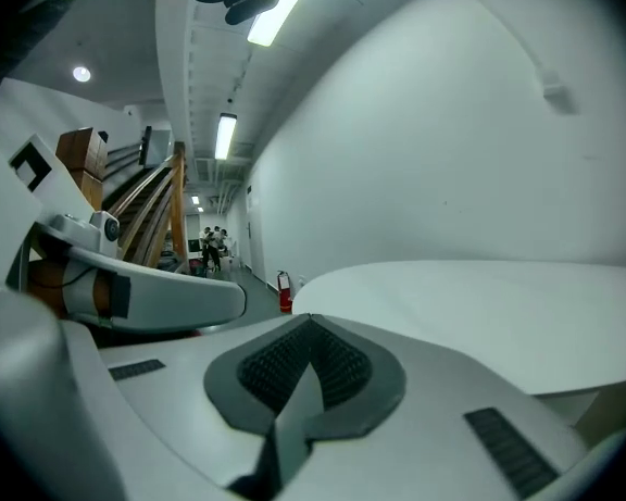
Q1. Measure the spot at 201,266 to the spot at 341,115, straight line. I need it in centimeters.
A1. 389.3 centimeters

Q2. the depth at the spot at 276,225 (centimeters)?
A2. 203.5 centimeters

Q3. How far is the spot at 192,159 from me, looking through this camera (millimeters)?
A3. 2462 millimeters

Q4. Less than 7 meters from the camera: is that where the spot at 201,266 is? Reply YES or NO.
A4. YES

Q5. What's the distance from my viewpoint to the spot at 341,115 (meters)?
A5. 0.877 meters

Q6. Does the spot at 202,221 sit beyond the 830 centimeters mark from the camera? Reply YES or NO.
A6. NO

